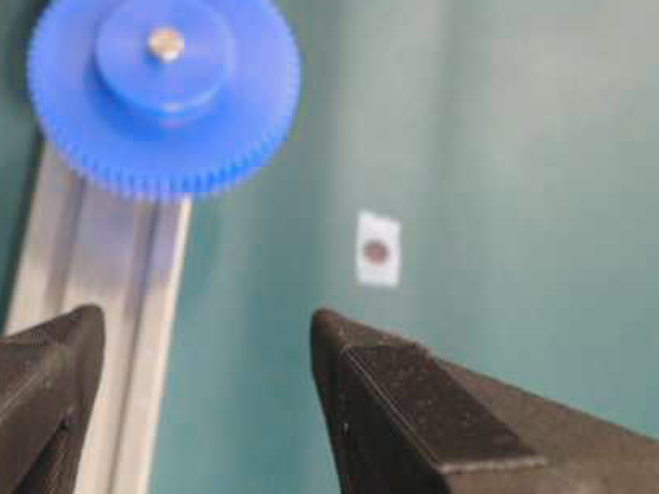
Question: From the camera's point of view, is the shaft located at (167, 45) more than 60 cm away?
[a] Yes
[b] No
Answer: [b]

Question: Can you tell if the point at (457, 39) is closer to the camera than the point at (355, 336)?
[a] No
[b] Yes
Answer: [a]

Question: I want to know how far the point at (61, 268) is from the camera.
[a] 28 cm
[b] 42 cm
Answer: [b]

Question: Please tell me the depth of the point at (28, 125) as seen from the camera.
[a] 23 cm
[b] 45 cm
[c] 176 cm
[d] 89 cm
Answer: [b]

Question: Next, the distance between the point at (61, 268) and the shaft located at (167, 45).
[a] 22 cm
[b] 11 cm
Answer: [b]

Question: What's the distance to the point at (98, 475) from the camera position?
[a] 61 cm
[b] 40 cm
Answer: [b]

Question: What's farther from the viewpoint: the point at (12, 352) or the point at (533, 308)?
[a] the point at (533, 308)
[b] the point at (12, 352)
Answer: [a]

